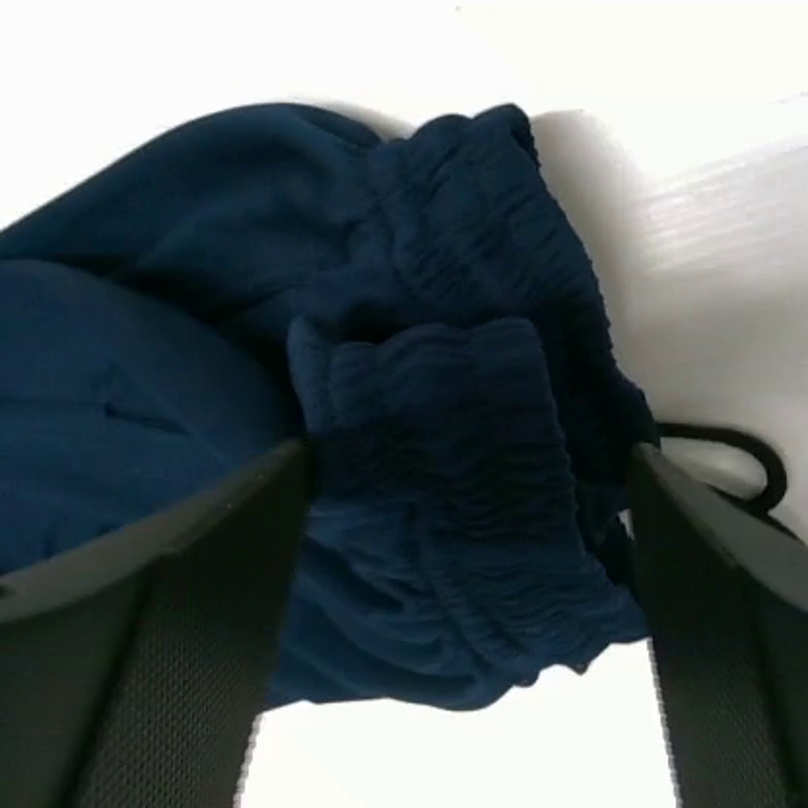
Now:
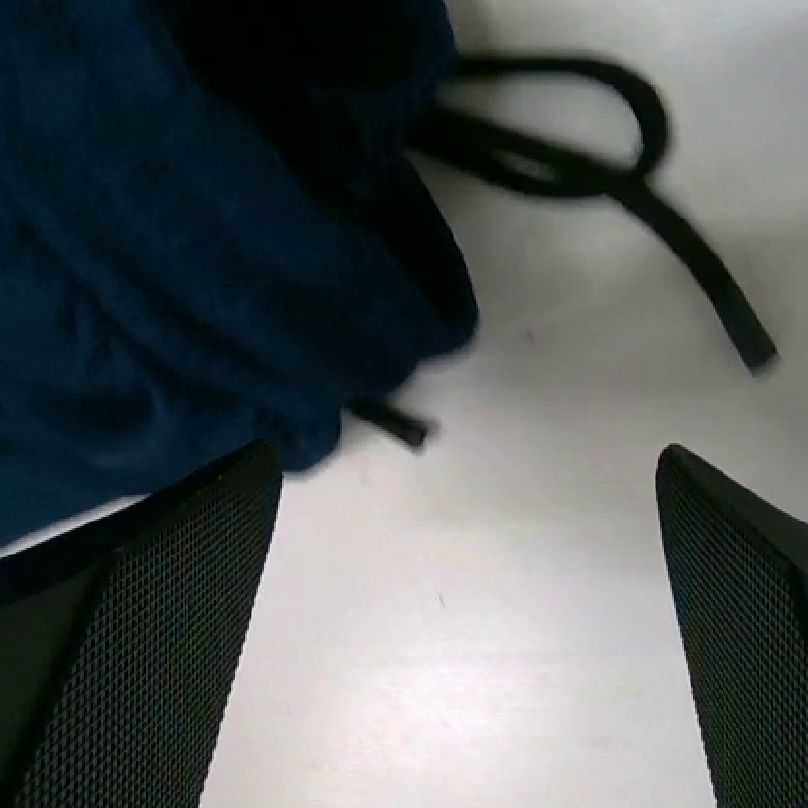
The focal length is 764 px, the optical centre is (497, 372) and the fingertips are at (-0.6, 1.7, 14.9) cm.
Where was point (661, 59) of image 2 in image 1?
[780, 429]
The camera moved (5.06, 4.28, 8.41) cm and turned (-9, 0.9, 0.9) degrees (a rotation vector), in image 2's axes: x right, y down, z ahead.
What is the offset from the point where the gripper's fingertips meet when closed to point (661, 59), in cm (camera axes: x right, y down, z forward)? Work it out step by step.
Match in image 1: (780, 429)
Lens distortion: small
Corrected for the turn = (780, 429) rotated by (9, -0.9, -0.9) degrees = (767, 304)
Disparity in y = 304 - 59 = 245 px
Pixels from centre = 304 - 372 = -68 px
Depth = (focal length * move down - pixels from centre * move ahead) / disparity = (764 * 4.28 - (-68) * 8.41) / 245 = (3269.92 - (-571.88)) / 245 = 3841.8 / 245 = 15.7 cm
Right of the camera = (x - centre x) * depth / focal length = (661 - 497) * 15.7 / 764 = 3.4 cm
Down from the camera = (y - centre y) * depth / focal length = (59 - 372) * 15.7 / 764 = -6.4 cm
Offset = (right, down, depth) - fingertips = (3.4, -6.4, 15.7) - (-0.6, 1.7, 14.9) = (4.0, -8.1, 0.8) cm
Would closing now pinch that exact spot? no
